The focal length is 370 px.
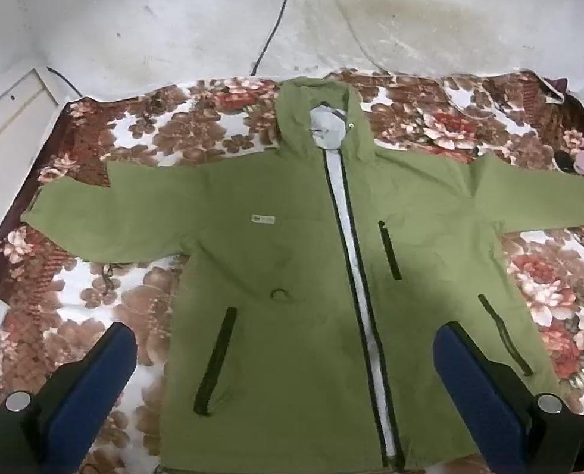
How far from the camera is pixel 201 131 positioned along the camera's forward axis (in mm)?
985

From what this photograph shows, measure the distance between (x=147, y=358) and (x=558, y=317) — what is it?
0.779 metres

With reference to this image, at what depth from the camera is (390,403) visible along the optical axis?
1.653ft

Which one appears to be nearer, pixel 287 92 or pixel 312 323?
pixel 312 323

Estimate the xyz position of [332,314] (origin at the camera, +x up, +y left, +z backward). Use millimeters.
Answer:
(-135, -70, -621)

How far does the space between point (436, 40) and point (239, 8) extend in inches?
24.92

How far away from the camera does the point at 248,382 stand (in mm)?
531

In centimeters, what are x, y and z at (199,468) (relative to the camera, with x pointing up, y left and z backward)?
(-32.6, 12.7, -42.6)

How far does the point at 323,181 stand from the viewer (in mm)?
848

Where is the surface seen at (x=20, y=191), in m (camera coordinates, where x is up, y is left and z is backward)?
(0.125, 0.788, -0.844)

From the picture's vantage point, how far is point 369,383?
52.9cm

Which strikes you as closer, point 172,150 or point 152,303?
point 152,303

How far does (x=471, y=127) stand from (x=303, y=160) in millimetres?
548

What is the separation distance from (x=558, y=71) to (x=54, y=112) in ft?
6.103

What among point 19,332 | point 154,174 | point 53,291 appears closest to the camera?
point 19,332

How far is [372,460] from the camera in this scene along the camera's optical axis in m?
0.438

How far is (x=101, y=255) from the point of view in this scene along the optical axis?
0.713m

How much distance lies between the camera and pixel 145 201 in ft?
2.477

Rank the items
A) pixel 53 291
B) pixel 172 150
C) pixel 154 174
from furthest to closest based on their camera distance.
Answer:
pixel 172 150 → pixel 154 174 → pixel 53 291

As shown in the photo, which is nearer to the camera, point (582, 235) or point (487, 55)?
point (582, 235)

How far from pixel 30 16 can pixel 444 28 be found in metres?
1.405

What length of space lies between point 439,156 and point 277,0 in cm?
65.1

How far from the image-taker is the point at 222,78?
3.641ft
